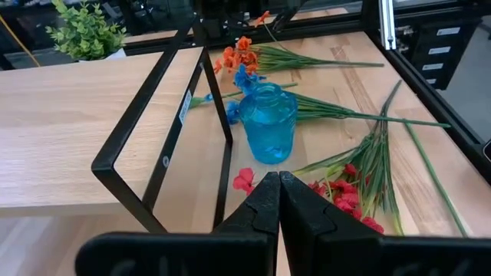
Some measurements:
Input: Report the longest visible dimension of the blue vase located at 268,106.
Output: roughly 10.5 centimetres
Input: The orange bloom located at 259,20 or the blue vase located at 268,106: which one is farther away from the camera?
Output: the orange bloom
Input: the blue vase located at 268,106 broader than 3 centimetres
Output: yes
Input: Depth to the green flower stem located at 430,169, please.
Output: roughly 29.5 centimetres
